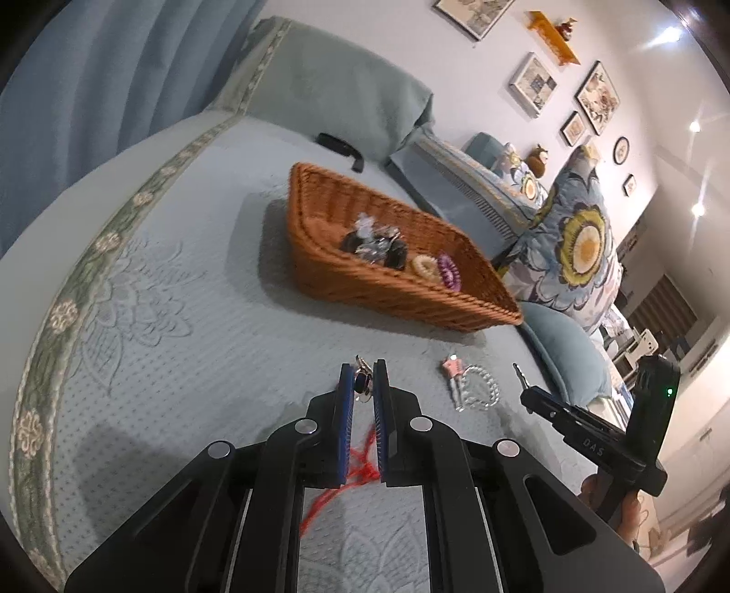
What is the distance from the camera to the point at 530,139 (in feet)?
4.294

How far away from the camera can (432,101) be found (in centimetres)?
101.7

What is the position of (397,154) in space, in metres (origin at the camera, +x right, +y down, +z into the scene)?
(0.134, -0.602, 1.032)

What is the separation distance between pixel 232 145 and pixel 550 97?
1.794 metres

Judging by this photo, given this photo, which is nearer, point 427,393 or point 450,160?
point 427,393

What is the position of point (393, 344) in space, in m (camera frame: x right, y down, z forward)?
(0.026, 0.039, 0.251)

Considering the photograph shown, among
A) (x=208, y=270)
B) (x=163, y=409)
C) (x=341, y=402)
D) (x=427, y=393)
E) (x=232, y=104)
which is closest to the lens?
(x=341, y=402)

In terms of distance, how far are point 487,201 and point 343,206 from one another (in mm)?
484

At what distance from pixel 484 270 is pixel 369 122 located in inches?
35.50

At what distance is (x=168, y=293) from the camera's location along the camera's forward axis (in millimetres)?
168

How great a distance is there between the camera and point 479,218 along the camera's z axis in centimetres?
64.8

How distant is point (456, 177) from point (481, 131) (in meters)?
0.830

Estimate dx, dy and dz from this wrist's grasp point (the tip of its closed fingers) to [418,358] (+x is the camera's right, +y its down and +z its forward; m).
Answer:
(0.050, 0.018, 0.124)

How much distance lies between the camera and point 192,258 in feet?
0.662

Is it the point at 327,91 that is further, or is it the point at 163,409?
the point at 327,91

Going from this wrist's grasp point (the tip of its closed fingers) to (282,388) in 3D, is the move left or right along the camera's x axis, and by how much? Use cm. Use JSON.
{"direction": "left", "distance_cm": 5.2}

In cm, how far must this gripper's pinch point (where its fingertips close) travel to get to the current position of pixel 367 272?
8.6

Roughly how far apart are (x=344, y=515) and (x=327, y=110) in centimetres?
114.5

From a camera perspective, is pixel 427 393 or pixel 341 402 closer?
pixel 341 402

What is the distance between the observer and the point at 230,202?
287mm

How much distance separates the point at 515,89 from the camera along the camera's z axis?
104.8cm

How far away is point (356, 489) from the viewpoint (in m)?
0.140

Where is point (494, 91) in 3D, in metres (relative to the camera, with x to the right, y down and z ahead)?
(0.699, -1.131, 1.070)

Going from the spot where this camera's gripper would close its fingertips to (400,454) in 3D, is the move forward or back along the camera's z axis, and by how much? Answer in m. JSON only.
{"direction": "back", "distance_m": 0.063}

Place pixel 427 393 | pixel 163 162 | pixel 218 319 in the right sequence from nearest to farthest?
pixel 218 319 → pixel 427 393 → pixel 163 162

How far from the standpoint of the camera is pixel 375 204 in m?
0.353

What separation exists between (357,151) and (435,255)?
29.33 inches
